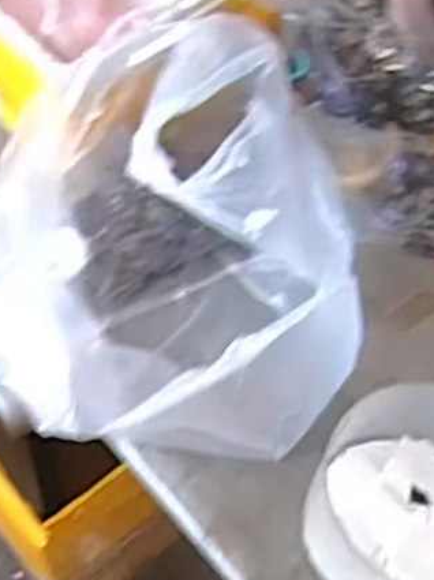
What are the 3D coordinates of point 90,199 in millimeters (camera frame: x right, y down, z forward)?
(-83, -59, 610)

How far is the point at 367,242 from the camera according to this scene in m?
0.628

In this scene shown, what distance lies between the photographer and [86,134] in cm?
58.3

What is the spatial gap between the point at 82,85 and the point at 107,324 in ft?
0.485

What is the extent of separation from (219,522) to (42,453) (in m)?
0.732

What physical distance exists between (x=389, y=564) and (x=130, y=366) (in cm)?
19.6

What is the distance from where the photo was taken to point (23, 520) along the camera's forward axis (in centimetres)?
94.7

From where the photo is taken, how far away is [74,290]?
0.590 m

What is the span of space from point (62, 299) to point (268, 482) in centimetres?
17.3

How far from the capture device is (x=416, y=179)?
652 millimetres

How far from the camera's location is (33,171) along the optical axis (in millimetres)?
573

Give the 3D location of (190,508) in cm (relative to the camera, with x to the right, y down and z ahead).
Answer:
(-1.5, 13.0, 53.9)

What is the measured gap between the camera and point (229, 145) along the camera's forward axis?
0.471 meters

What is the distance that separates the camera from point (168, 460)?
1.814 feet

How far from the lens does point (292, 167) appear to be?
56.9cm

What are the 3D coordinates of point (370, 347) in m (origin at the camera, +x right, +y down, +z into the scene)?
(0.099, 0.038, 0.609)

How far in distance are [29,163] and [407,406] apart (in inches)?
10.59

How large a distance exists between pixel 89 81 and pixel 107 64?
0.047ft

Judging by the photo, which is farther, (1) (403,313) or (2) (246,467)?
(1) (403,313)
